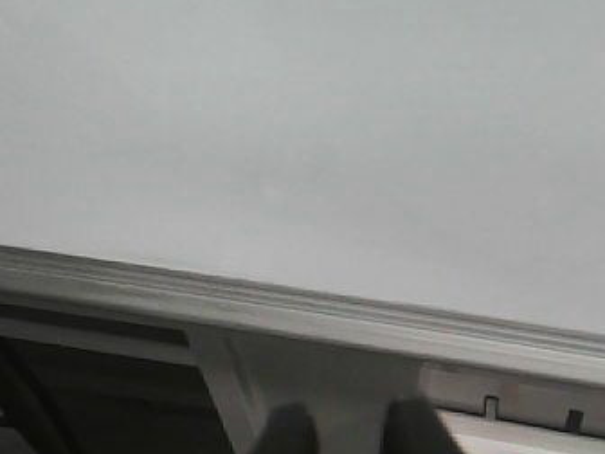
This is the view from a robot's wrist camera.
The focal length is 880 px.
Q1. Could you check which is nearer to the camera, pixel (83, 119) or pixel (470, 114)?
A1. Pixel (470, 114)

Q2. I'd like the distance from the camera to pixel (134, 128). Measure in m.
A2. Approximately 0.330 metres

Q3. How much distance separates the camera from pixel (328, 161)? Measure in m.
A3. Approximately 0.311 metres

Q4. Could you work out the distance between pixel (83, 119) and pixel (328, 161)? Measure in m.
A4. Approximately 0.096 metres

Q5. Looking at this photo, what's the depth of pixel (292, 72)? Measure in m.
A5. Approximately 0.303 metres

